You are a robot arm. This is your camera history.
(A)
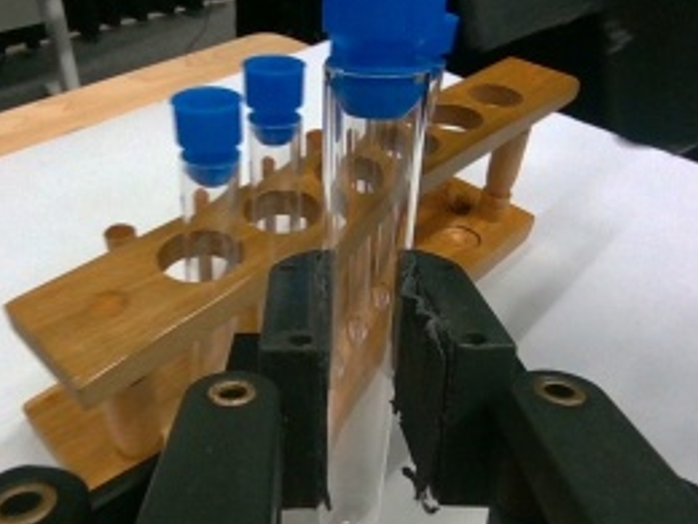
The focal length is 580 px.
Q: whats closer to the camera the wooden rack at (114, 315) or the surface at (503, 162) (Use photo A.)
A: the wooden rack at (114, 315)
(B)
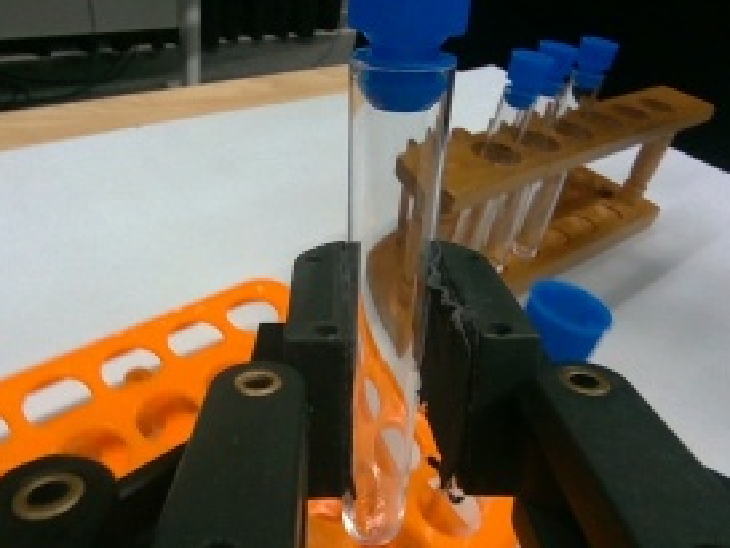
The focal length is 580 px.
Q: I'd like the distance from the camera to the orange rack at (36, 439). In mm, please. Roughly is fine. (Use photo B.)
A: approx. 148 mm
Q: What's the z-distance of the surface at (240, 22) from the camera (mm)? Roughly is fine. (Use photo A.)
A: approx. 1464 mm
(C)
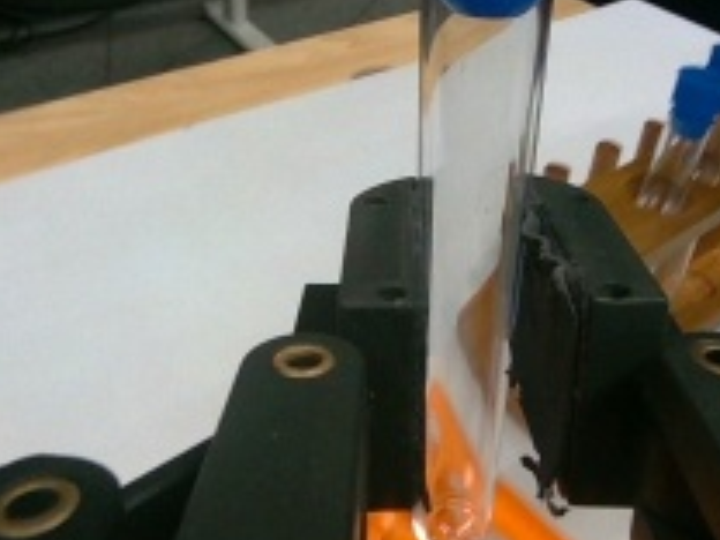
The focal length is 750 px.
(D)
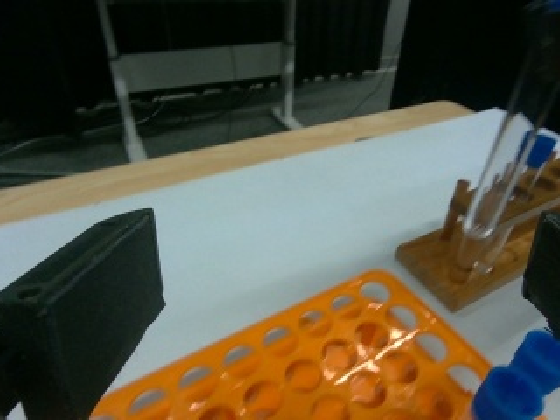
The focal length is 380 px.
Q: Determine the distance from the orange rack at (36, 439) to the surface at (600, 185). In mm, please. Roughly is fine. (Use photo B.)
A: approx. 373 mm
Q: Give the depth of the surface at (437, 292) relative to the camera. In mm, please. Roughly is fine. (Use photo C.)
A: approx. 79 mm
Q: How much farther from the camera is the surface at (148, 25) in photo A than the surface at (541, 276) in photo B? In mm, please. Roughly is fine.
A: 1962 mm
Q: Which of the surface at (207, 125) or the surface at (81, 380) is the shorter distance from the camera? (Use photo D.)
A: the surface at (81, 380)
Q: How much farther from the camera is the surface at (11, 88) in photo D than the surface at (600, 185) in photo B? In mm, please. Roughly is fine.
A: 1165 mm
